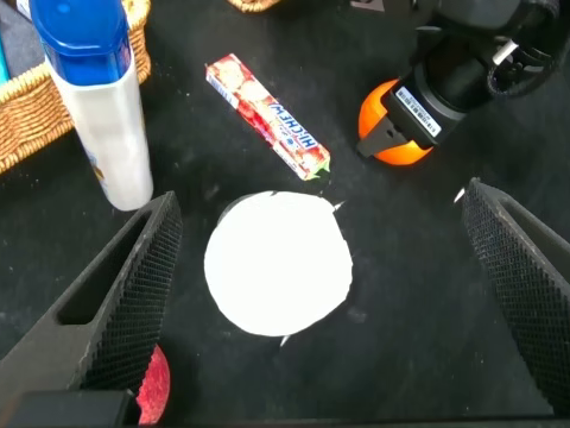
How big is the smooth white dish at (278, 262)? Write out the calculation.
Real size ≈ 10.2 cm
Opposite edges: (208, 285), (345, 240)
Size in pixels = √((345 - 208)² + (285 - 240)²) = 144 px
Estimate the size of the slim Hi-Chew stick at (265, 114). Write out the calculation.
Real size ≈ 13.0 cm
Opposite edges: (216, 62), (320, 171)
Size in pixels = √((320 - 216)² + (171 - 62)²) = 151 px
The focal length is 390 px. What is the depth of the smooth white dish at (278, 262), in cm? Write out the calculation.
Depth = focal length × real size / size in pixels = 390 × 10.2 / 144 = 27.6 cm
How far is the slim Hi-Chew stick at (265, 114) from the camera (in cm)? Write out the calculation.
Depth = focal length × real size / size in pixels = 390 × 13.0 / 151 = 33.6 cm
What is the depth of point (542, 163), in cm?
41.4
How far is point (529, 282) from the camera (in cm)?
8.8
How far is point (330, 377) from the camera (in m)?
0.28
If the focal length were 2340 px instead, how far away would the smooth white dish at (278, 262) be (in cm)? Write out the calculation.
Depth = focal length × real size / size in pixels = 2340 × 10.2 / 144 = 165.8 cm
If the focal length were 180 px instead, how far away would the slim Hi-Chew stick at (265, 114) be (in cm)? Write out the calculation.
Depth = focal length × real size / size in pixels = 180 × 13.0 / 151 = 15.5 cm
